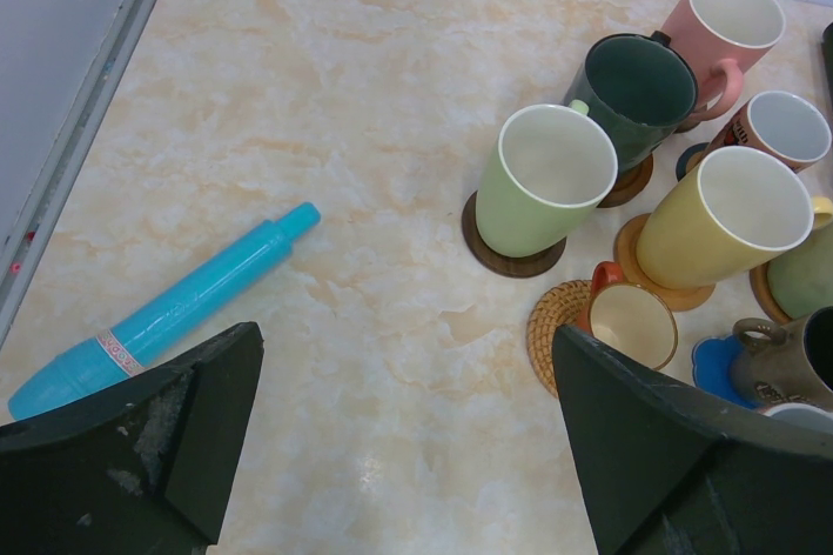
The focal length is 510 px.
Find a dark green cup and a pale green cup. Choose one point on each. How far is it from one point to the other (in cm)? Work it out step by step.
Dark green cup: at (635, 84), depth ≈ 41.8 cm
Pale green cup: at (549, 178), depth ≈ 38.7 cm
Difference in the image plane ≈ 11.7 cm
Depth difference = 41.8 - 38.7 = 3.1 cm
Straight-line distance = √(difference in the image plane² + depth difference²) = √(11.7² + 3.1²) = 12.1 cm
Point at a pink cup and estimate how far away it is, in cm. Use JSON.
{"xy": [725, 26], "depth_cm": 43.4}
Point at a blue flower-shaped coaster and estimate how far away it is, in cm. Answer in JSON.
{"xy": [714, 352], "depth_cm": 40.6}
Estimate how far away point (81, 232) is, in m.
0.387
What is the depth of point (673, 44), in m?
0.425
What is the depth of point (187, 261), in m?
0.388
